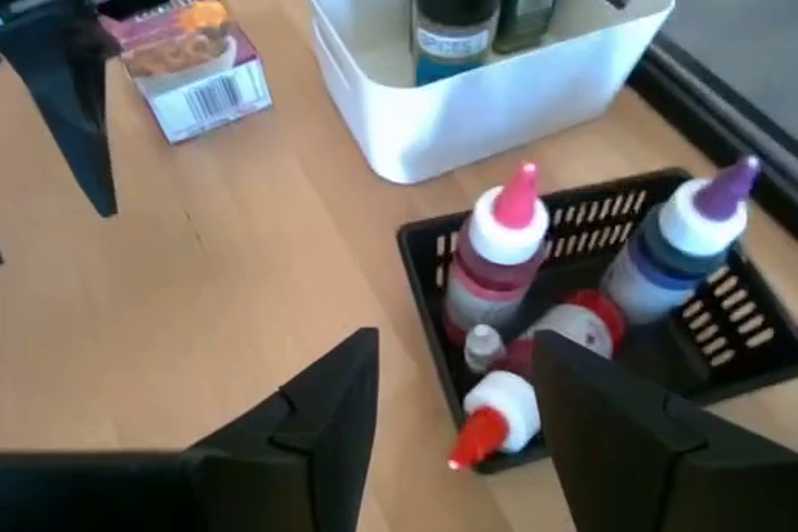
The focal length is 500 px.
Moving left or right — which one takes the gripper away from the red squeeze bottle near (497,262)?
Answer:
left
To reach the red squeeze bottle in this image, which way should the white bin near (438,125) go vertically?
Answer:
down
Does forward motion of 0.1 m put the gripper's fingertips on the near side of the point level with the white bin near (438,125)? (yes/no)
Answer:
yes
